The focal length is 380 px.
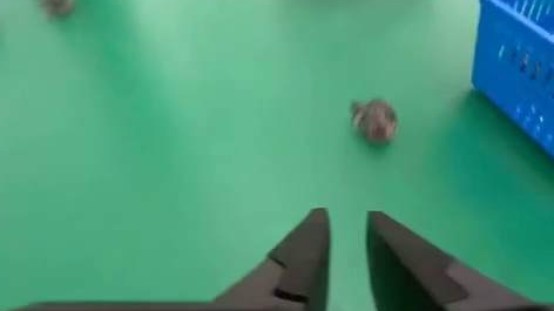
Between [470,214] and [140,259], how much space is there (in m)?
0.149

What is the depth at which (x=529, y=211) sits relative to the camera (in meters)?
0.169

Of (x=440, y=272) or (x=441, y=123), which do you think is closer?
(x=440, y=272)

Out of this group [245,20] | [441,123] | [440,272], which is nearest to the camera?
[440,272]

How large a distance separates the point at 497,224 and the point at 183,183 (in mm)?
150

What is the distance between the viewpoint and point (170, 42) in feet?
0.882

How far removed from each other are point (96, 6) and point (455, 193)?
0.938ft

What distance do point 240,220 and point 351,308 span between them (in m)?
0.062

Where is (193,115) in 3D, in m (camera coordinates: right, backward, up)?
(-0.047, -0.221, 0.023)

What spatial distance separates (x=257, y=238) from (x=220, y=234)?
0.017m

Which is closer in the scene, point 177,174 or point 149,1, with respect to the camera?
point 177,174

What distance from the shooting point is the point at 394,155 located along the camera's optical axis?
19.6 cm

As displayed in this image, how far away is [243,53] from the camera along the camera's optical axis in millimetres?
259

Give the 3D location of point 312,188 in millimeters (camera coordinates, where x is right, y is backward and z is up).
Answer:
(18, -185, -16)

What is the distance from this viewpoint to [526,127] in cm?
18.6

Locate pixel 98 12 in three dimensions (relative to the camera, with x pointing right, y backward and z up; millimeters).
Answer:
(-132, -295, 106)

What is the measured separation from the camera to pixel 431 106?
21.9 centimetres

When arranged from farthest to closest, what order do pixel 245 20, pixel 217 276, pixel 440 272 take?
pixel 245 20, pixel 217 276, pixel 440 272

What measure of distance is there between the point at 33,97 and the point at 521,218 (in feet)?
0.897

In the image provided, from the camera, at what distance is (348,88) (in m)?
0.232

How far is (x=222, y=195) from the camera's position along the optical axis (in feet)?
0.604

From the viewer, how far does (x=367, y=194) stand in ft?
0.593

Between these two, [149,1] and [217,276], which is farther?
[149,1]
